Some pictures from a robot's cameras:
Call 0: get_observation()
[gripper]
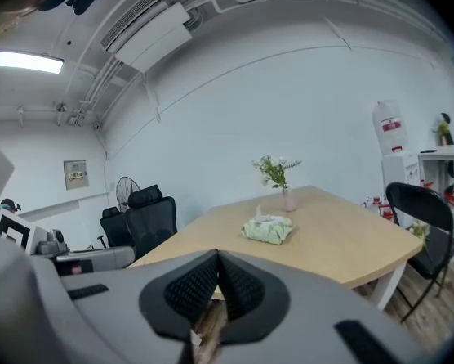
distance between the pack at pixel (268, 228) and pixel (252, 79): 55.1 in
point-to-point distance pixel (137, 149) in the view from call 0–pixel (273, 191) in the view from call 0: 79.6 in
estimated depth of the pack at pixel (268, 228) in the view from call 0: 14.6 in
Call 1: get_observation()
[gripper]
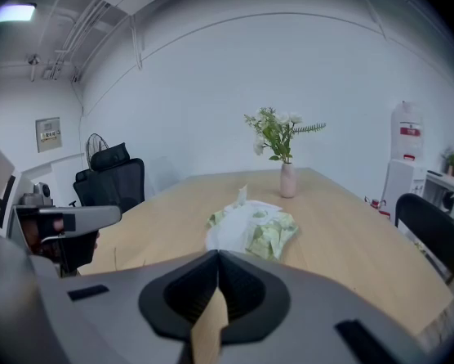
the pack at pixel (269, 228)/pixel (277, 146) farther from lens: Pixel (277, 146)
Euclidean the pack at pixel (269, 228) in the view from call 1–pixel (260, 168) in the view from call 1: 30.8 in
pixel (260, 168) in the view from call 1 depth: 36.9 in
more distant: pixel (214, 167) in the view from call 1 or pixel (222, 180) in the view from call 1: Pixel (214, 167) in the view from call 1
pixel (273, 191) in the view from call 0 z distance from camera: 43.6 in
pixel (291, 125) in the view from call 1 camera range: 11.9 in
